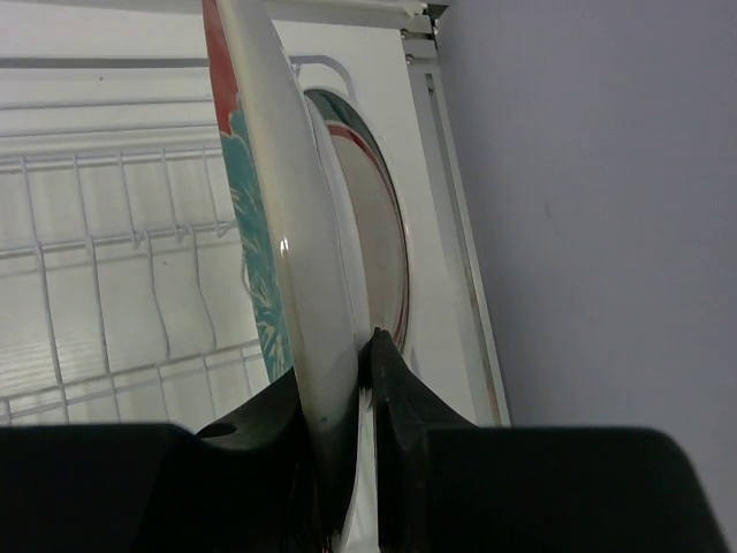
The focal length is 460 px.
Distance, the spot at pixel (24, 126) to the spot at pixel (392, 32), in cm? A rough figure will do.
approximately 34cm

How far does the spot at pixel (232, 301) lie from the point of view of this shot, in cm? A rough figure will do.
approximately 37cm

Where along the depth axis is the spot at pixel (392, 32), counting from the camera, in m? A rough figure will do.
approximately 0.47m

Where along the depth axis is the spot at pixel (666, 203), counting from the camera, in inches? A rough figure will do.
approximately 12in

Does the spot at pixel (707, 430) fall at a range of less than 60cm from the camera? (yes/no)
yes

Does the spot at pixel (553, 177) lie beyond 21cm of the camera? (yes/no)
yes

